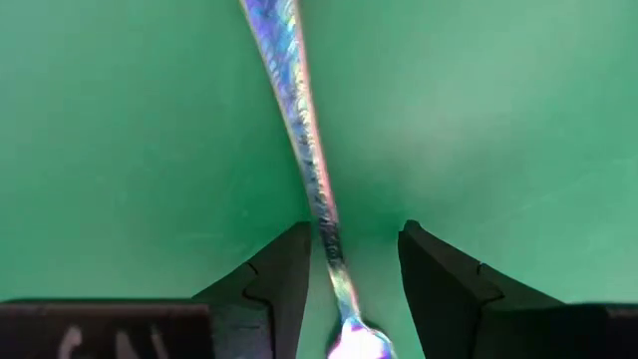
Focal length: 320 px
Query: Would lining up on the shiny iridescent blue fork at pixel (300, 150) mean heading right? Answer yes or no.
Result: No.
